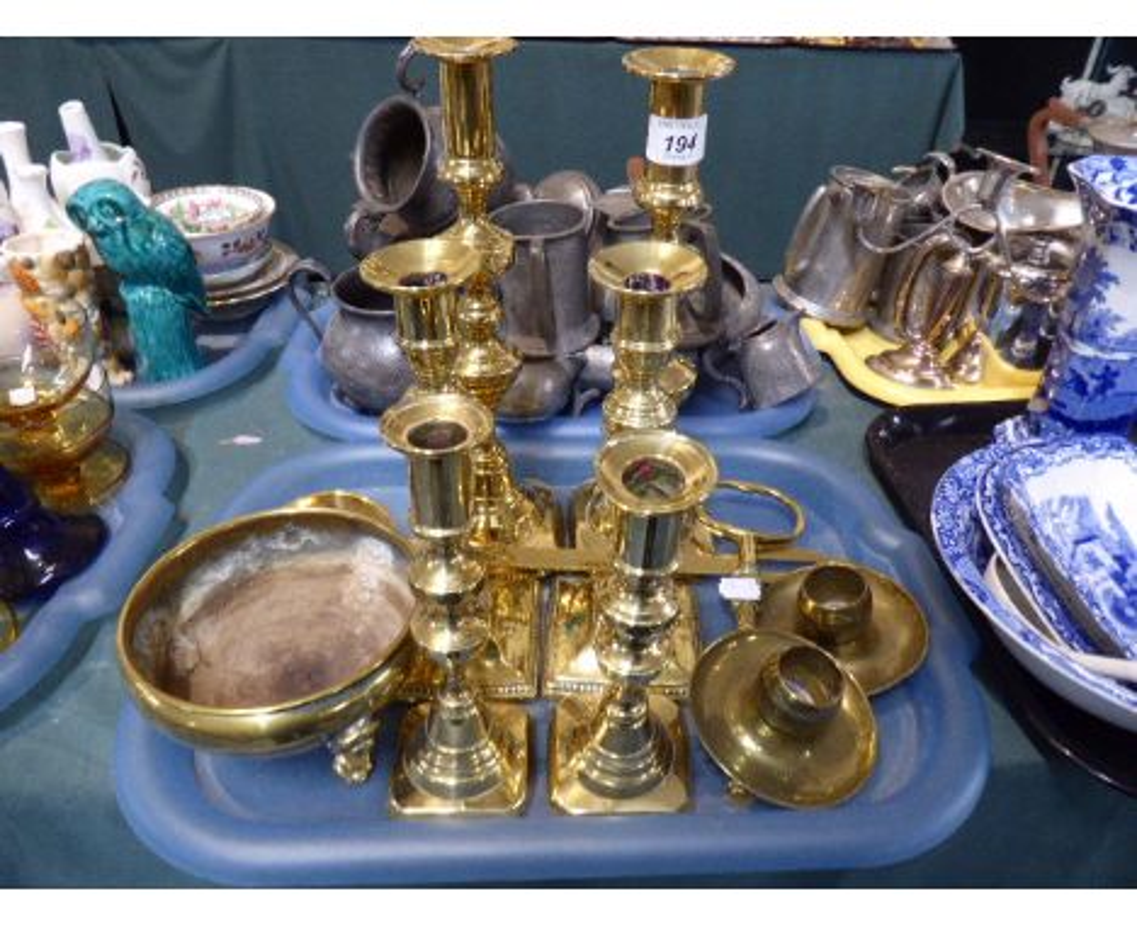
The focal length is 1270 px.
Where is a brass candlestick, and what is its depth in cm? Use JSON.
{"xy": [482, 290], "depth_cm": 87.1}
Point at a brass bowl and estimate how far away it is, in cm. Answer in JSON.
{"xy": [215, 584], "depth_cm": 81.8}
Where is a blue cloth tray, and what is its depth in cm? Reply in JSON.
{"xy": [552, 846], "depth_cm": 74.9}
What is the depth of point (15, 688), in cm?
81.6
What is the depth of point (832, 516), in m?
1.003
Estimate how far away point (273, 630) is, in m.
0.820
